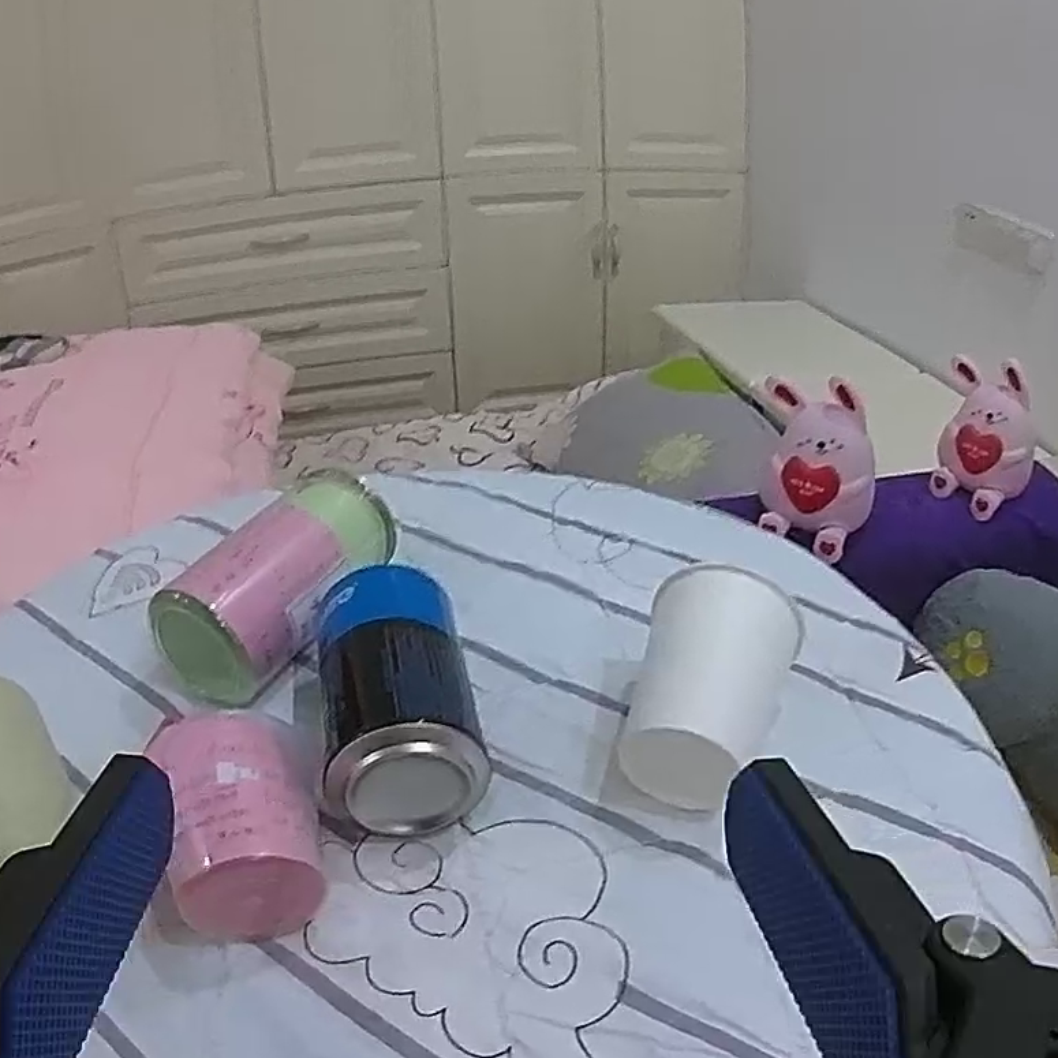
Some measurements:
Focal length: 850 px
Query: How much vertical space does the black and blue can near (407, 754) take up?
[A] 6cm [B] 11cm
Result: A
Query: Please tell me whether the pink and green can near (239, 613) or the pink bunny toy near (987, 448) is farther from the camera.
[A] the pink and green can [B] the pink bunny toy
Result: B
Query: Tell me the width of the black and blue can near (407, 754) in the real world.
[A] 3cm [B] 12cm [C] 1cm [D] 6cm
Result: D
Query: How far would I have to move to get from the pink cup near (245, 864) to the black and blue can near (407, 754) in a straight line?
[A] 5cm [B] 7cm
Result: B
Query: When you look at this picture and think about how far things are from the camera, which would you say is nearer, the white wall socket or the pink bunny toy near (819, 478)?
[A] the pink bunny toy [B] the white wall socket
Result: A
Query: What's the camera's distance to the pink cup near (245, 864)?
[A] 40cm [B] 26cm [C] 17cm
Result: B
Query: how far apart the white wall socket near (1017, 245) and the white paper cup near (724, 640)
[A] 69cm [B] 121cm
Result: B
